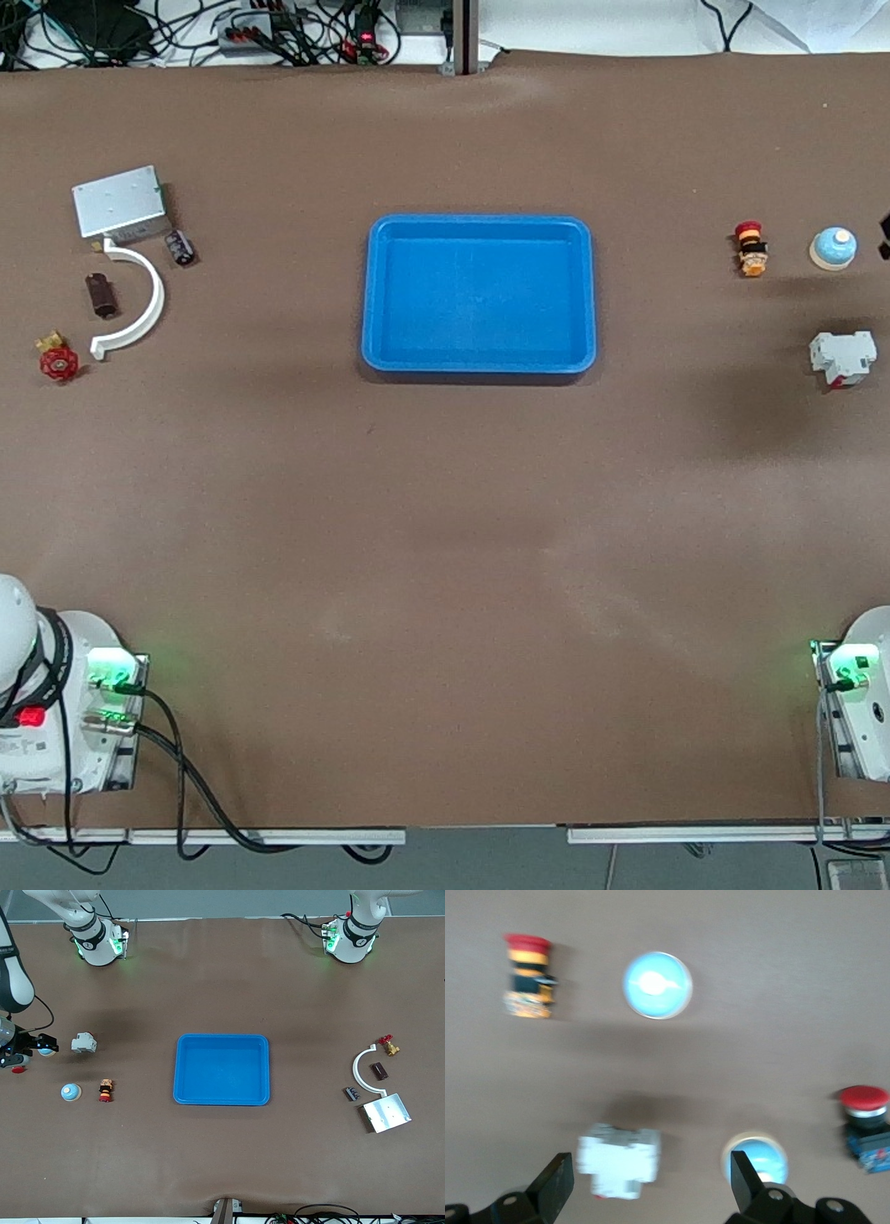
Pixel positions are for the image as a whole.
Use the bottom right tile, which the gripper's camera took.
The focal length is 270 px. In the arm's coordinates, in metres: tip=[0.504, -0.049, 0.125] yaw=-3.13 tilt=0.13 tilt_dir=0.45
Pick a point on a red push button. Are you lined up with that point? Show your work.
Red push button: at (863, 1120)
Going straight down, the gripper lands at: (672, 1092)
Error right in the picture ≈ 0.182 m
Error up in the picture ≈ -0.017 m
Picture right, in the arm's axes = (cos(yaw), sin(yaw)) = (cos(-3.13), sin(-3.13)) = (-1.000, -0.012)
Picture up, in the arm's axes = (-sin(yaw), cos(yaw)) = (0.012, -1.000)
Move = error right × picture right + error up × picture up = 0.182 × (-1.000, -0.012) + (-0.017) × (0.012, -1.000) = (-0.182, 0.015) m
New position = tip + move = (0.504, -0.049) + (-0.182, 0.015) = (0.322, -0.034) m
Distance to move = √((-0.182)² + 0.015²) = 0.183 m
Lined up (within 0.02 m)? 0.183 ≥ 0.02, so no
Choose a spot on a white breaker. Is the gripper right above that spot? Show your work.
White breaker: at (620, 1157)
Going straight down, the gripper lands at: (672, 1092)
Error right in the picture ≈ -0.052 m
Error up in the picture ≈ -0.059 m
Picture right, in the arm's axes = (cos(yaw), sin(yaw)) = (cos(-3.13), sin(-3.13)) = (-1.000, -0.012)
Picture up, in the arm's axes = (-sin(yaw), cos(yaw)) = (0.012, -1.000)
Move = error right × picture right + error up × picture up = -0.052 × (-1.000, -0.012) + (-0.059) × (0.012, -1.000) = (0.051, 0.060) m
New position = tip + move = (0.504, -0.049) + (0.051, 0.060) = (0.555, 0.011) m
Distance to move = √(0.051² + 0.060²) = 0.079 m
Lined up (within 0.02 m)? 0.079 ≥ 0.02, so no
